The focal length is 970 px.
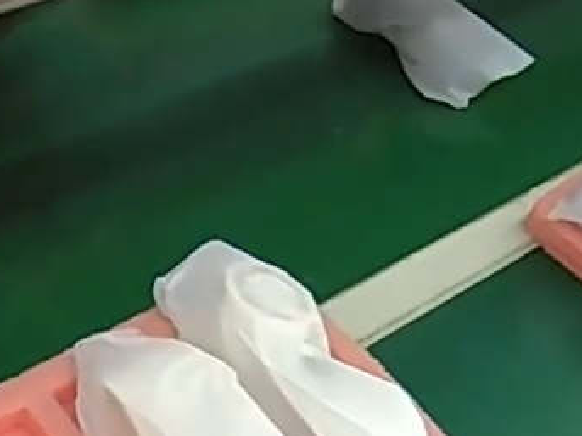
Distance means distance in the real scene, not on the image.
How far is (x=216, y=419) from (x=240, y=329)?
62mm

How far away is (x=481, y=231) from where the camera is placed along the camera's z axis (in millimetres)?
723

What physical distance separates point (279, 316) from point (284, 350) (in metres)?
0.021

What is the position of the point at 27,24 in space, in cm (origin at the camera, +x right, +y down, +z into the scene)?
(-24.3, -17.9, 88.1)

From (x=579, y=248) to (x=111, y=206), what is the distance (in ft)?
1.096

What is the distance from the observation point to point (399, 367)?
2.085 ft

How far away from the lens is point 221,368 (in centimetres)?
49.8

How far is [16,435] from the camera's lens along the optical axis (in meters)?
0.511

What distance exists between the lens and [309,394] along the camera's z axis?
0.506m

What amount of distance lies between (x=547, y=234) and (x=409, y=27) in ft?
0.810

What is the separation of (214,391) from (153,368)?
34 millimetres

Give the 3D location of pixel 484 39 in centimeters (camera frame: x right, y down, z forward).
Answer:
(16.1, -15.0, 83.9)

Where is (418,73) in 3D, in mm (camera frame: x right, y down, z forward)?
(109, -125, 859)

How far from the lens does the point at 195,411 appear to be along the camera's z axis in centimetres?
47.2

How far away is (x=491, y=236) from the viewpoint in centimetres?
72.0

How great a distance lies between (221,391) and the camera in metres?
0.485

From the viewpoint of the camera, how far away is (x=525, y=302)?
691mm

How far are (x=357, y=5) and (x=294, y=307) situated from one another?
1.380 feet
